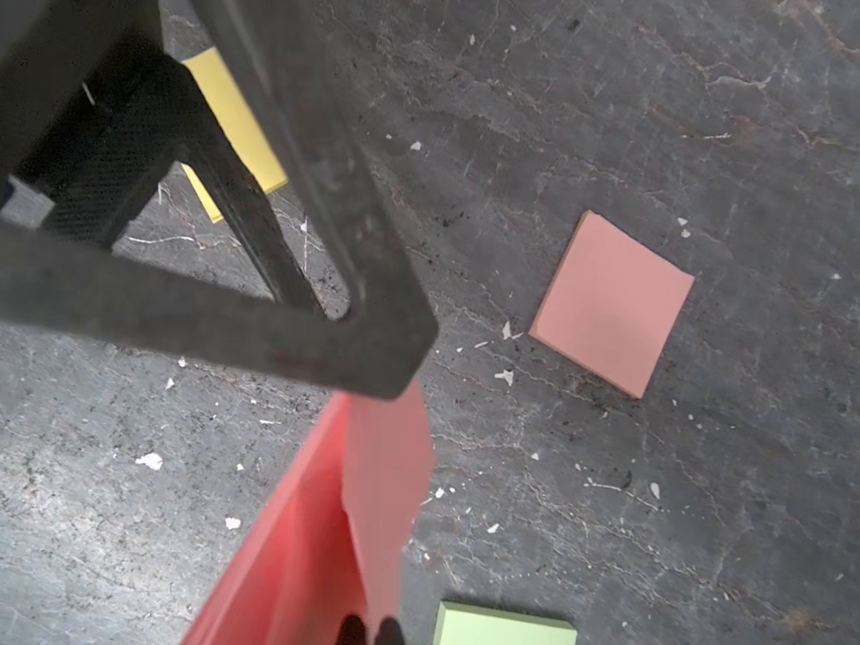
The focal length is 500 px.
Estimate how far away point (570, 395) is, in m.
0.292
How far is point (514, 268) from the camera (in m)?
0.289
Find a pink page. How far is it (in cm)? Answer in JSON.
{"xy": [618, 292], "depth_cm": 29.3}
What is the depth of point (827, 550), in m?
0.314
